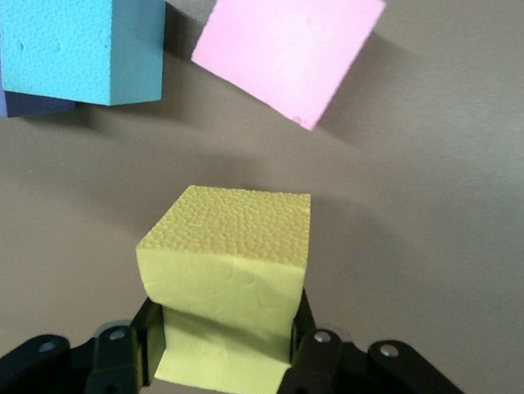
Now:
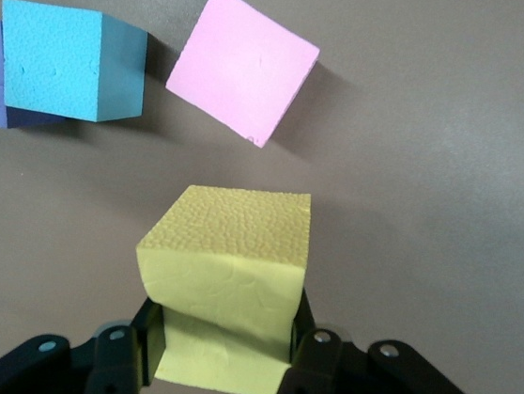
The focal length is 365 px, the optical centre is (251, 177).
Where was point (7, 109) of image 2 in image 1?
[6, 94]
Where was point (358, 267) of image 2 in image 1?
[415, 269]
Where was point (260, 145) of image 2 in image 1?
[309, 127]
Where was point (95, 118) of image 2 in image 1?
[108, 102]
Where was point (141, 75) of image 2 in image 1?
[159, 52]
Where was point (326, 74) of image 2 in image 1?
[379, 42]
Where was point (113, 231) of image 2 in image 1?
[132, 233]
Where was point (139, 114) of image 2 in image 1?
[158, 98]
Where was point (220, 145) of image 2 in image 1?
[252, 131]
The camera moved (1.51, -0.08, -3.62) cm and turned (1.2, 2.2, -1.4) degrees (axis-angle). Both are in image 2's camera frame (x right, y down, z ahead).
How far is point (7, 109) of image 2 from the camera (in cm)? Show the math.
Same point in image 1: (6, 94)
Lens distortion: small
With the camera's turn undone = (6, 94) rotated by (-1.2, -2.2, 1.4) degrees = (-12, 94)
Parallax in x = -12 − 7 = -19 px
Pixels from centre = -12 − 251 = -263 px
Depth = (focal length × move right − pixels from centre × move ahead) ÷ parallax = (365 × 1.51 − (-263) × (-3.62)) ÷ (-19) = (551.15 − 952.06) ÷ (-19) = -400.91 ÷ (-19) = 21.1 cm
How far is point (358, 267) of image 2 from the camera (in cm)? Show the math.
Same point in image 1: (415, 269)
Lens distortion: small
With the camera's turn undone = (415, 269) rotated by (-1.2, -2.2, 1.4) degrees = (397, 279)
Parallax in x = 397 − 358 = 39 px
Pixels from centre = 397 − 251 = 146 px
Depth = (focal length × move right − pixels from centre × move ahead) ÷ parallax = (365 × 1.51 − 146 × (-3.62)) ÷ 39 = (551.15 − (-528.52)) ÷ 39 = 1079.67 ÷ 39 = 27.7 cm
